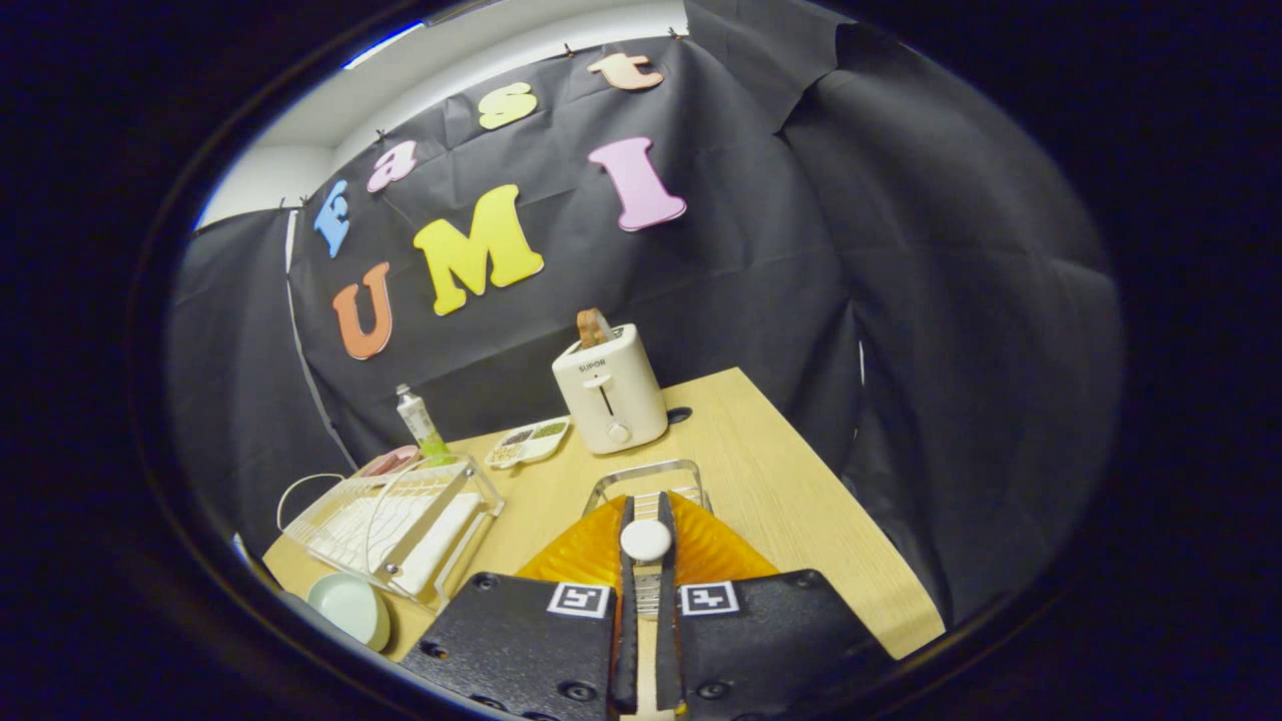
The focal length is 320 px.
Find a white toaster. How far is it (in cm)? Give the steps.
Position in the image: (609, 394)
Edge pixels: (568, 409), (654, 375)
Size in pixels = √((654 - 568)² + (409 - 375)²) = 92 px
Actual size ≈ 12.1 cm
Depth = focal length × actual size / size in pixels = 320 × 12.1 / 92 = 42.1 cm
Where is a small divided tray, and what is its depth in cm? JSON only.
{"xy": [528, 442], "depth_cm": 53.0}
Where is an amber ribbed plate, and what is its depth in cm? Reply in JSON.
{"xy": [585, 557], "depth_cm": 8.5}
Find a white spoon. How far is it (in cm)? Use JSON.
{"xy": [645, 540], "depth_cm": 9.2}
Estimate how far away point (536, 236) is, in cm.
66.7
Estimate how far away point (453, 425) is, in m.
0.780
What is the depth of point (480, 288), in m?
0.698
